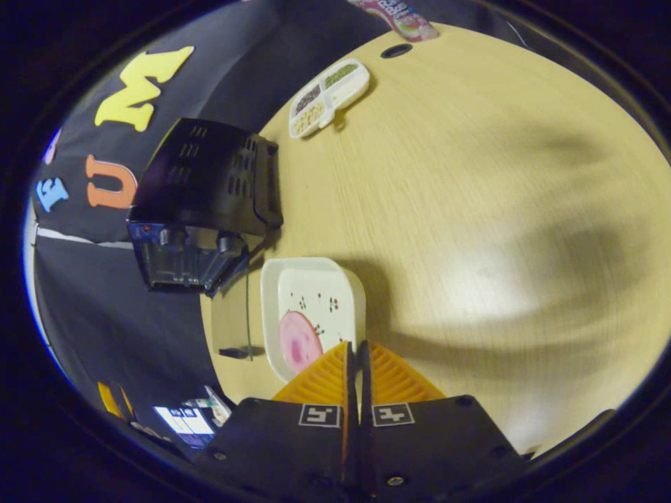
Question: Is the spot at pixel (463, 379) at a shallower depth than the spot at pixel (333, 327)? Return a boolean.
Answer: true

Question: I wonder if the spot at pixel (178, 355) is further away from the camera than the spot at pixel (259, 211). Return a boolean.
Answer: true

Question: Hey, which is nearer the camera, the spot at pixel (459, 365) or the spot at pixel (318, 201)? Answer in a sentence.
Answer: That would be the spot at pixel (459, 365).

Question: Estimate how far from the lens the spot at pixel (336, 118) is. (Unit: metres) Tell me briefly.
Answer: Maybe 0.249 m.

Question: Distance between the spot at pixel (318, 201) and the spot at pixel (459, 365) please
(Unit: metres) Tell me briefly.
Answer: Estimated: 0.230 m.

